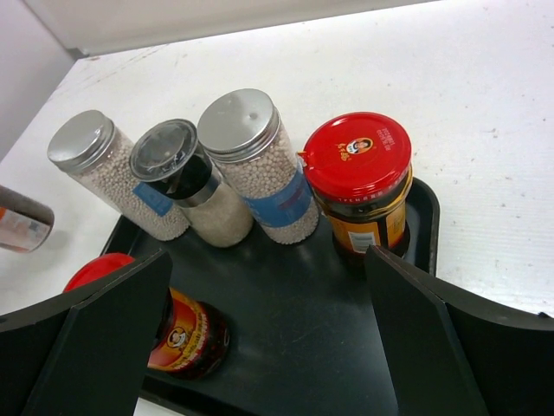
(1) What distance separates the point at (10, 160) from the camera? Reply in plain English.
Solution: 595 mm, roughly.
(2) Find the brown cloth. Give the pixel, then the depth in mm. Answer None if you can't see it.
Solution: None
(3) Which is nearer to the camera, would you say: the point at (416, 208) or the point at (21, 269)? Reply in plain English.
Solution: Looks like the point at (416, 208).
(4) back red-capped jar visible?
Solution: yes
